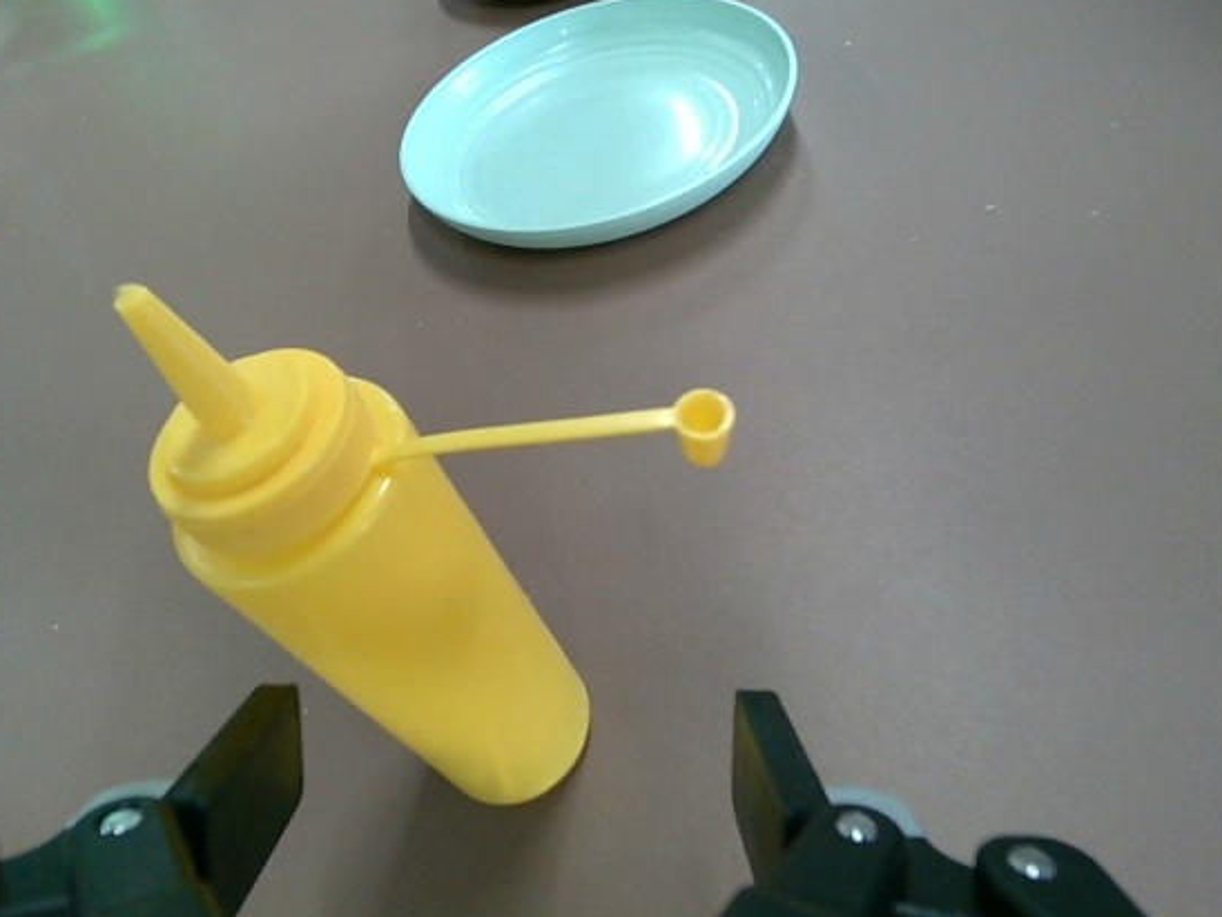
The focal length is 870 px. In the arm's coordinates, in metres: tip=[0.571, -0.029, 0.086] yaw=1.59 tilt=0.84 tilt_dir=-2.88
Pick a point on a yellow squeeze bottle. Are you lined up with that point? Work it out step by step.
Yellow squeeze bottle: at (360, 558)
Spot straight below the gripper: (626, 834)
Gap right in the picture ≈ -0.017 m
Gap up in the picture ≈ 0.015 m
Picture right, in the arm's axes = (cos(yaw), sin(yaw)) = (cos(1.59), sin(1.59)) = (-0.019, 1.000)
Picture up, in the arm's axes = (-sin(yaw), cos(yaw)) = (-1.000, -0.019)
Move = gap right * picture right + gap up * picture up = -0.017 * (-0.019, 1.000) + 0.015 * (-1.000, -0.019) = (-0.015, -0.017) m
Target = tip + move = (0.571, -0.029) + (-0.015, -0.017) = (0.556, -0.046) m
Length of the move = sqrt((-0.015)^2 + (-0.017)^2) = 0.023 m
Lined up (within 0.02 m)? 0.023 >= 0.02, so no
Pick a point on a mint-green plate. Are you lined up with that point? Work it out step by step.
Mint-green plate: at (607, 117)
Spot straight below the gripper: (626, 834)
Gap right in the picture ≈ 0.007 m, ignoring height (the point only appears left of the landing spot because of the viewpoint)
Gap up in the picture ≈ 0.341 m
Picture right, in the arm's axes = (cos(yaw), sin(yaw)) = (cos(1.59), sin(1.59)) = (-0.019, 1.000)
Picture up, in the arm's axes = (-sin(yaw), cos(yaw)) = (-1.000, -0.019)
Move = gap right * picture right + gap up * picture up = 0.007 * (-0.019, 1.000) + 0.341 * (-1.000, -0.019) = (-0.341, 0.001) m
Target = tip + move = (0.571, -0.029) + (-0.341, 0.001) = (0.230, -0.028) m
Length of the move = sqrt((-0.341)^2 + 0.001^2) = 0.341 m
Lined up (within 0.02 m)? 0.341 >= 0.02, so no
